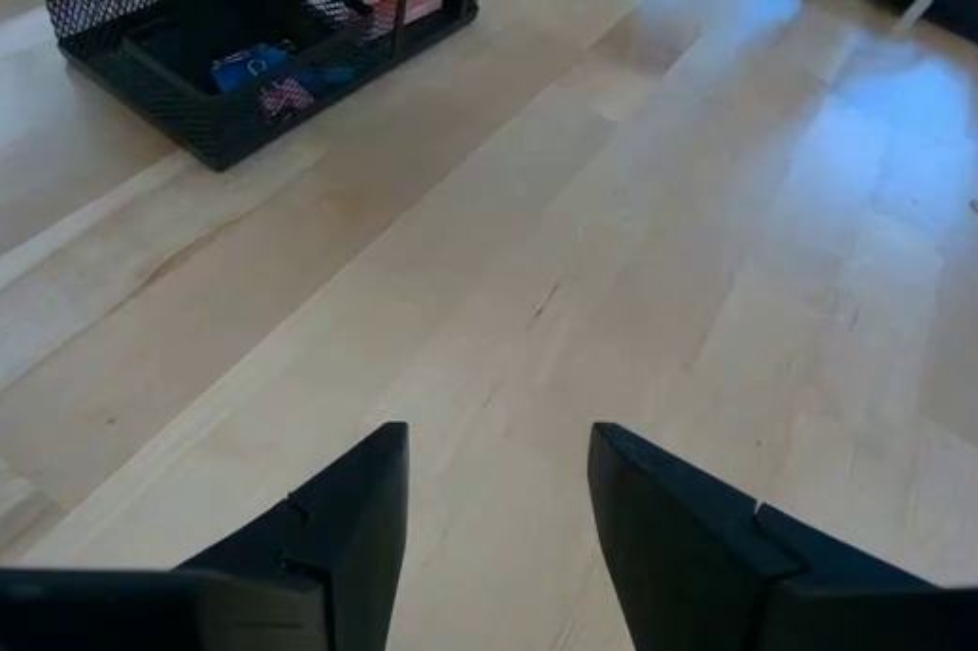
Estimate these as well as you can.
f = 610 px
Q1. What's the distance to the organizer at column 159, row 29 from the camera position?
(1) 0.286 metres (2) 0.584 metres
A1. (1) 0.286 metres

Q2. The organizer at column 159, row 29: left or right of the hand?
(1) right (2) left
A2. (2) left

